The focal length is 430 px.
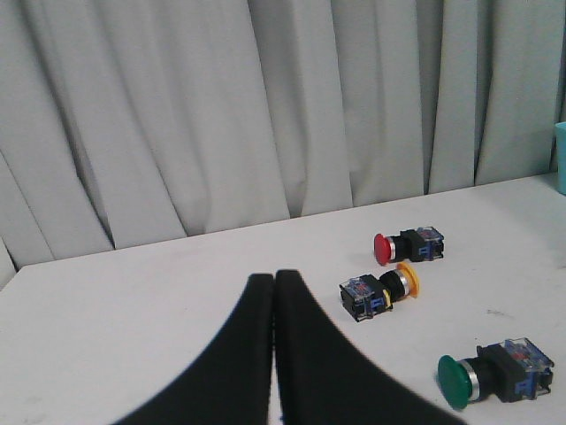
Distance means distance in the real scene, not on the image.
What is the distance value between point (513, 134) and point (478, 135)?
4.8 cm

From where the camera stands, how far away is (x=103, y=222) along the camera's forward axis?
0.64 meters

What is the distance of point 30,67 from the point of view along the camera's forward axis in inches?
21.21

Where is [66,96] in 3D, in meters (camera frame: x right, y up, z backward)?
(-0.280, 0.125, -0.565)

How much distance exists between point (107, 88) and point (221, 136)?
0.508 ft

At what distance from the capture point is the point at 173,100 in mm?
577

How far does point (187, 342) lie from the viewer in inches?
17.46

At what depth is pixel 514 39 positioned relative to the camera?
57.9 centimetres

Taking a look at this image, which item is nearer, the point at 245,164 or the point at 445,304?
the point at 445,304

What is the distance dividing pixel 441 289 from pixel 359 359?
0.42m

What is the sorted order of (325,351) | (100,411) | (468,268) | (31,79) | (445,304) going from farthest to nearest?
(31,79), (468,268), (445,304), (100,411), (325,351)

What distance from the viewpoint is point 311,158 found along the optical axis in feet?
2.04

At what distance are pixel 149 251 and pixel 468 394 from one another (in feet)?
1.52

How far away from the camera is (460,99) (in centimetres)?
61.3

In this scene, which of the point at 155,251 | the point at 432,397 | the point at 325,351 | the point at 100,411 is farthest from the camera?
the point at 155,251

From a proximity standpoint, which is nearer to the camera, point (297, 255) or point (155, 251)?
point (297, 255)

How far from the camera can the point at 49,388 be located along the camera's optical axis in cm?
41.0

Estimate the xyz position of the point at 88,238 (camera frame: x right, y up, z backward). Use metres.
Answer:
(-0.285, -0.067, -0.639)

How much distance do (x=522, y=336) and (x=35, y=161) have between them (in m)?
0.60

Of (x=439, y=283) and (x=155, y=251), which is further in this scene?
(x=155, y=251)

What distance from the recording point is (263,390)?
0.226 feet

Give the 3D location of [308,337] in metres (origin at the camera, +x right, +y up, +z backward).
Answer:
(0.005, -0.027, -0.081)

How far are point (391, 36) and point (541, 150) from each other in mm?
298
